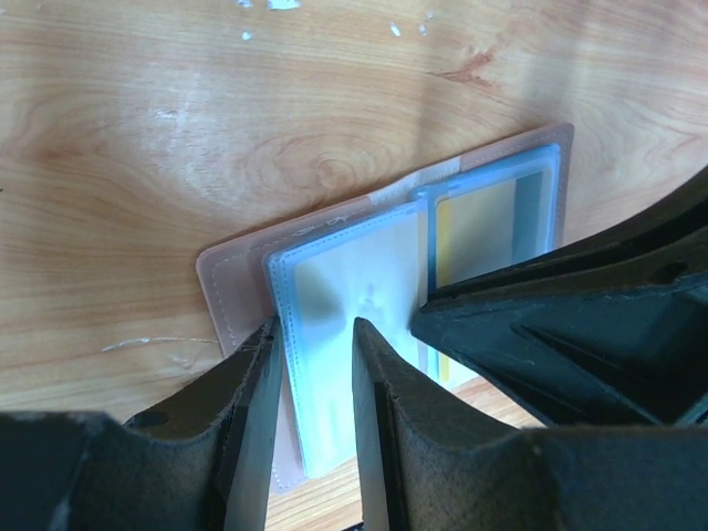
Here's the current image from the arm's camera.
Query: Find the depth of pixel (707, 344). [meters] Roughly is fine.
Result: 0.13 meters.
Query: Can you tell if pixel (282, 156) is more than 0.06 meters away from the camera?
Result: Yes.
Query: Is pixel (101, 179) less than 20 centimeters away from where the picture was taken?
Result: Yes.
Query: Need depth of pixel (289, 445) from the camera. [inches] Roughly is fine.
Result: 7 inches.
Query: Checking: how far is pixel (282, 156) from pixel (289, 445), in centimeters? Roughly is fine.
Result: 11 centimeters.
